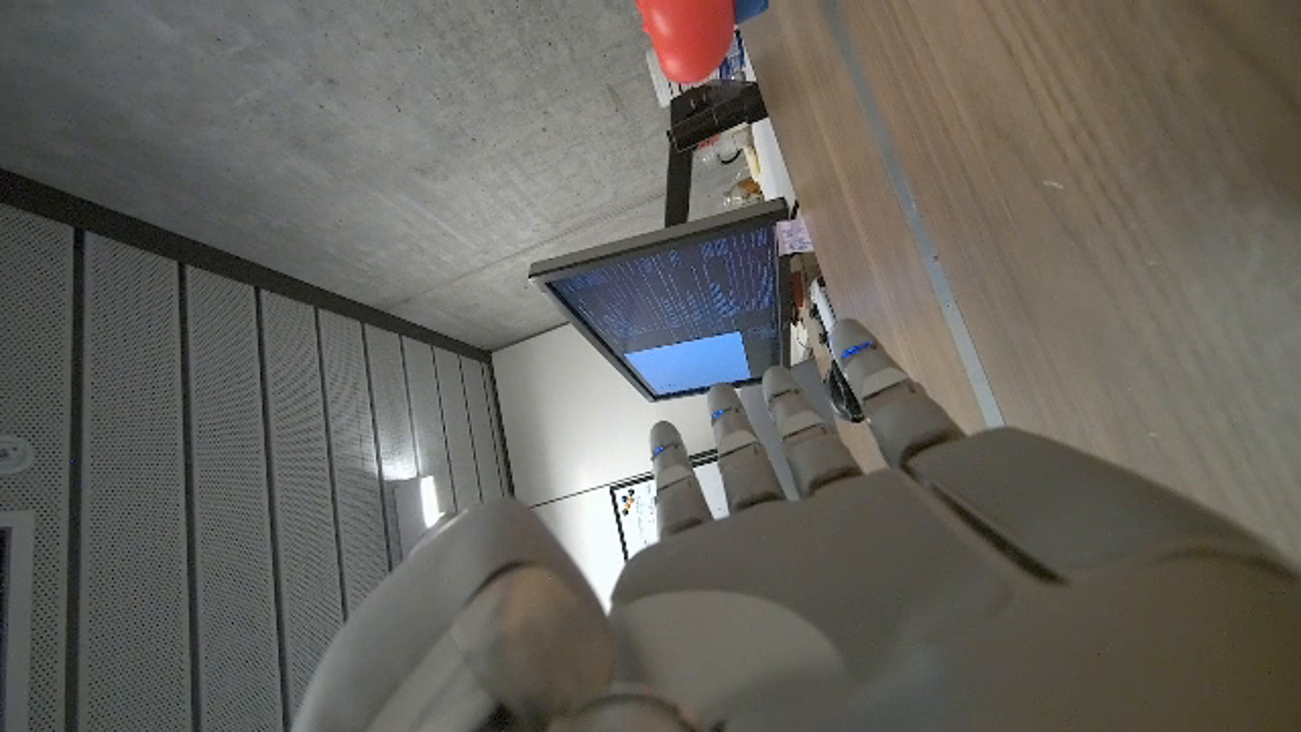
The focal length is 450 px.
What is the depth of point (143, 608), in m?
1.021
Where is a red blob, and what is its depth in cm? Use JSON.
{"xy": [675, 31], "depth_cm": 25.1}
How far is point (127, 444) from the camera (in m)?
1.070
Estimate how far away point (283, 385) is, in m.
1.457
